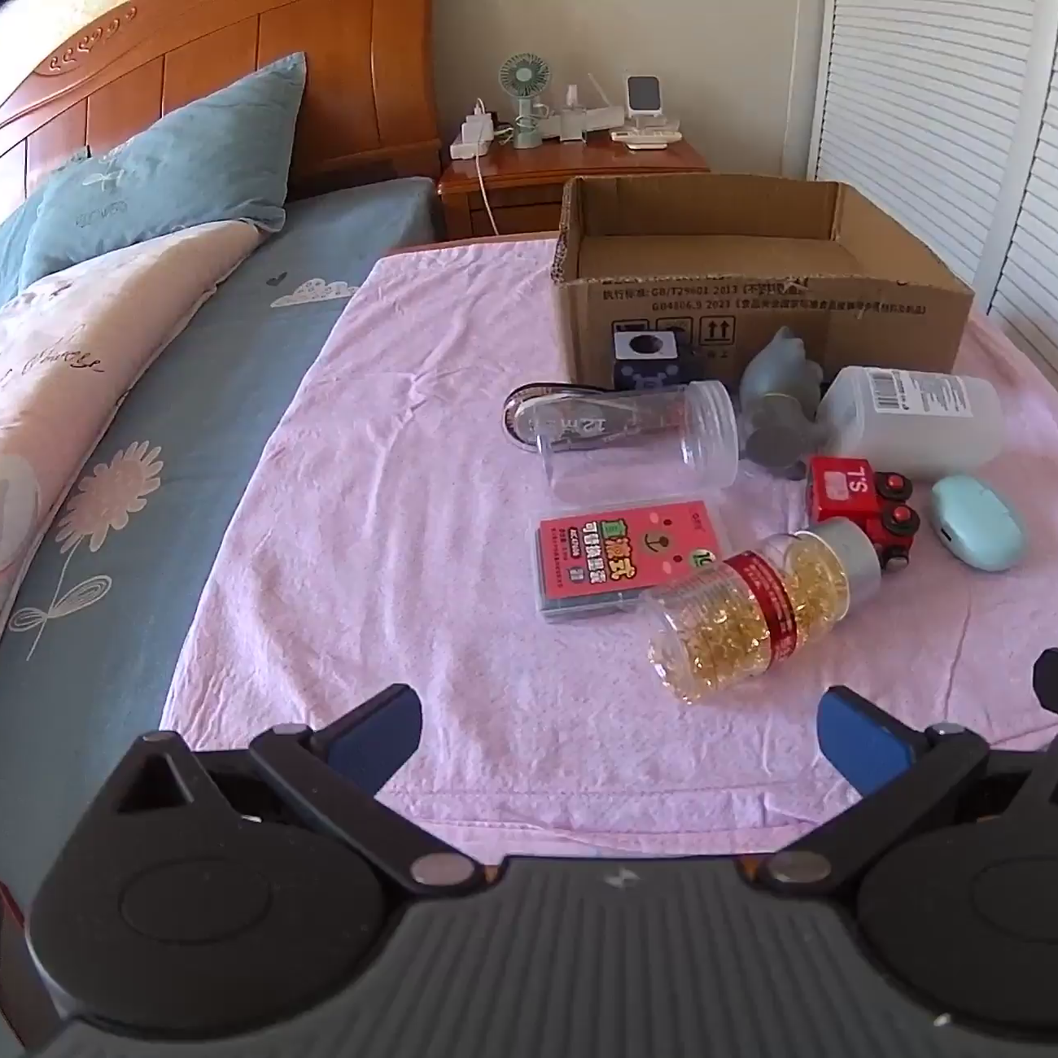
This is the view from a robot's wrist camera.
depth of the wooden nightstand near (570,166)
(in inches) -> Estimated at 35.3 inches.
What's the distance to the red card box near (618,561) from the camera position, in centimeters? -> Somewhere near 25.9 centimeters.
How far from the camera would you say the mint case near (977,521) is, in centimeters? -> About 25.7 centimeters.
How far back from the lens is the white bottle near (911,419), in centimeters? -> That's 25.1 centimeters.
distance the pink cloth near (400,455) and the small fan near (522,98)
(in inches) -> Just about 40.2 inches.
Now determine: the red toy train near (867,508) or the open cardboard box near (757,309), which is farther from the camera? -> Probably the open cardboard box.
